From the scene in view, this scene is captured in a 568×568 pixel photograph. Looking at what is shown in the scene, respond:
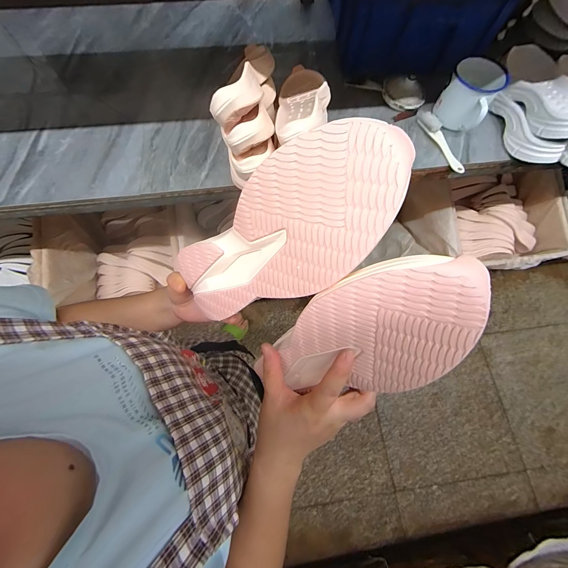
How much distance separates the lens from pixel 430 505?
114.4 centimetres

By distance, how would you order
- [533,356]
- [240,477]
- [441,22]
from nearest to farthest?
[240,477]
[441,22]
[533,356]

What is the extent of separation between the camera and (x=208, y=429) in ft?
0.864

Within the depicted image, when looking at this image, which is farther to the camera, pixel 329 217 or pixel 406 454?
pixel 406 454

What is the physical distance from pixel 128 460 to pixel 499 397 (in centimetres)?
163.9

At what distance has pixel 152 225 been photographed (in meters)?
1.282

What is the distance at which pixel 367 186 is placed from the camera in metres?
0.171

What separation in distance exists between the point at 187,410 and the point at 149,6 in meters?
1.044

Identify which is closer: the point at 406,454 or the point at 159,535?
the point at 159,535

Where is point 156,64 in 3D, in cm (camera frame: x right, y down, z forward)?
(-32.1, -55.2, 67.1)

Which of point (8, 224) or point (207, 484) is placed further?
point (8, 224)

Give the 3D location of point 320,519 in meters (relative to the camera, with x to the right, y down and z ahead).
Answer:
(0.156, 0.993, 1.127)

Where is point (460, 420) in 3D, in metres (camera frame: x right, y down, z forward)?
(0.824, 0.636, 1.248)

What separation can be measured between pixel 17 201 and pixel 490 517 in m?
1.847

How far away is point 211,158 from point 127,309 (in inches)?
14.30

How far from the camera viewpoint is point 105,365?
0.777ft

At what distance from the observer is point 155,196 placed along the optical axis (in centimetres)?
54.9

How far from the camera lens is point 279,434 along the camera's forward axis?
0.250 metres

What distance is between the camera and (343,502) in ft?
3.776

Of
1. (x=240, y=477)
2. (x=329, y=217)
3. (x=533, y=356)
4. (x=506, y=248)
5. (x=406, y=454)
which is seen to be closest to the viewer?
(x=329, y=217)

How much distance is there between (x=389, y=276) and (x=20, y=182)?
73.0 centimetres

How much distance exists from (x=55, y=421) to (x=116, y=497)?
0.070m

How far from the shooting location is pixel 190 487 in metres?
0.216
